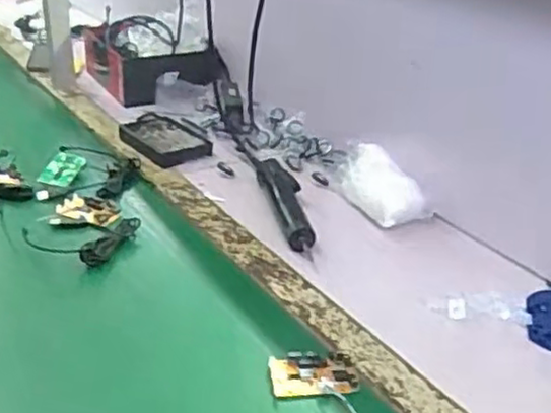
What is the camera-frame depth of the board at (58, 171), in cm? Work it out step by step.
Opposite edges: (76, 153), (49, 185)
Actual size across the line of sight ≈ 6.0 cm
Size in pixels = √((76 − 49)² + (185 − 153)²) = 42 px
Focal length ≈ 710 px
Depth = focal length × actual size ÷ size in pixels = 710 × 6.0 ÷ 42 = 101.4 cm
